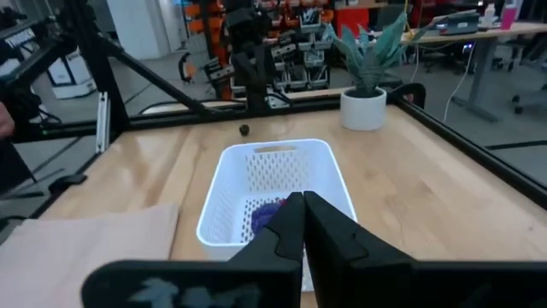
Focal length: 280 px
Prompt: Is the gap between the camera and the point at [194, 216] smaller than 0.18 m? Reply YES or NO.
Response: NO

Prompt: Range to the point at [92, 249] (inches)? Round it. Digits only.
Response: 14

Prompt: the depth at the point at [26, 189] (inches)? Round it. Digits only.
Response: 89

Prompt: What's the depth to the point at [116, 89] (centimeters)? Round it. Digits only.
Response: 70

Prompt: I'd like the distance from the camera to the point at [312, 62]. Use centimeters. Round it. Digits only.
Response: 247

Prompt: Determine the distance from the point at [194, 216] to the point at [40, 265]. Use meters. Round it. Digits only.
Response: 0.19

